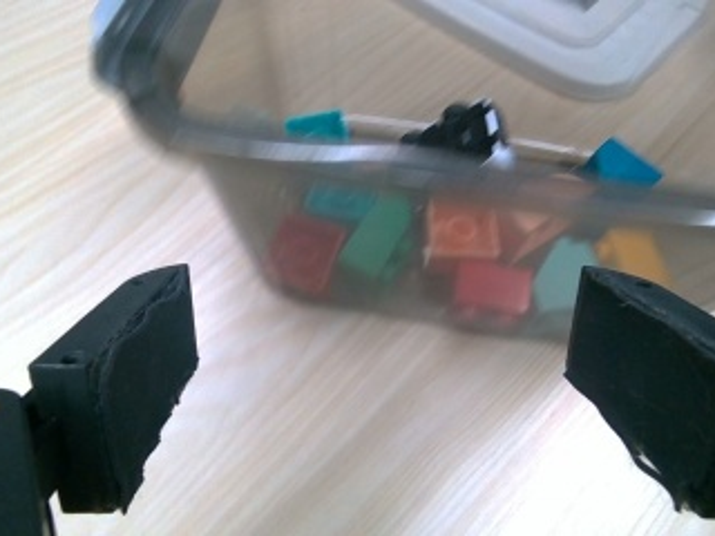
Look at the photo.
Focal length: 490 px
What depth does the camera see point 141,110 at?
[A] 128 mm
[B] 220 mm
[A]
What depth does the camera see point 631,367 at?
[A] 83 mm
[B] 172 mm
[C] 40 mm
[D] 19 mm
[A]
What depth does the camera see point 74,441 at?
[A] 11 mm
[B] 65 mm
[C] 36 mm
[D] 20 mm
[B]
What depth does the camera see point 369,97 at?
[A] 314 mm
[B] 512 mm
[A]
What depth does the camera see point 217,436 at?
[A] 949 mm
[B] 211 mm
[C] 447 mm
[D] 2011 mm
[B]
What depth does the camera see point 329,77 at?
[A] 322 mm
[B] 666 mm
[A]
